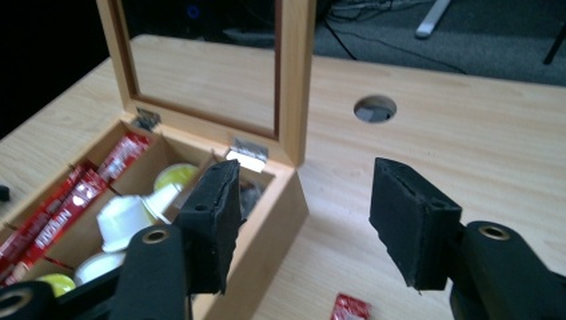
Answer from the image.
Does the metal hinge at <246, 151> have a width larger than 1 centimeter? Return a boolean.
true
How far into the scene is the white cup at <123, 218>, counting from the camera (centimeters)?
roughly 23.7 centimeters
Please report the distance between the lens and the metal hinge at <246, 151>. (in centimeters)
roughly 24.8 centimeters
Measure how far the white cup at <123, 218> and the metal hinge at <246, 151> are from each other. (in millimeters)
roughly 114 millimeters
